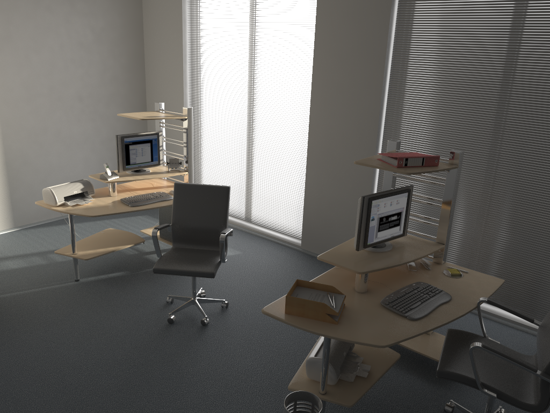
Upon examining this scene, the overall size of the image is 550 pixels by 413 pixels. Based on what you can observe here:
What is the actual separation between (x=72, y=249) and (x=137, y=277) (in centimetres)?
65

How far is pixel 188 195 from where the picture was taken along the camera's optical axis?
4.07m

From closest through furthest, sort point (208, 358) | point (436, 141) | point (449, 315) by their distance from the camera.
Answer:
1. point (449, 315)
2. point (208, 358)
3. point (436, 141)

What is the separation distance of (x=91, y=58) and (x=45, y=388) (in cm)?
419

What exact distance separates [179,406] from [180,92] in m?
4.24

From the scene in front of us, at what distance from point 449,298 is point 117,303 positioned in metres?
2.76

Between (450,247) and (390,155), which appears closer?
(390,155)

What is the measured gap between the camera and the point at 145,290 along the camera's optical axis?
4.41 metres

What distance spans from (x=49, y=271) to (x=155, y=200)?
1.29 m

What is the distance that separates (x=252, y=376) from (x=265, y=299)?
3.56 feet

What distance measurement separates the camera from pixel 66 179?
19.8 feet

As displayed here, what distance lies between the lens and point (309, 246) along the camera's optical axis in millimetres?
5355

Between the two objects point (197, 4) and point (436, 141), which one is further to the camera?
point (197, 4)

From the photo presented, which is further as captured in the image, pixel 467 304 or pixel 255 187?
pixel 255 187

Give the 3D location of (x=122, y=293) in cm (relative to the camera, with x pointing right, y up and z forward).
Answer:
(-139, -79, 435)

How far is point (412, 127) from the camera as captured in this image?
4362 mm

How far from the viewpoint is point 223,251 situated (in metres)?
3.76

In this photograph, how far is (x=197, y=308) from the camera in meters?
4.01

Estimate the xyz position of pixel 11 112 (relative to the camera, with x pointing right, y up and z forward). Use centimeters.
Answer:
(-296, 105, 535)

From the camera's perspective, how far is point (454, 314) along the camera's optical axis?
2.81 m

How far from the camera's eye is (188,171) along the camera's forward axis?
5092 millimetres

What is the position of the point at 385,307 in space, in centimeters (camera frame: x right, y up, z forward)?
(66, -60, 284)

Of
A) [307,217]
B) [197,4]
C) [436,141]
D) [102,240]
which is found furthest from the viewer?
[197,4]
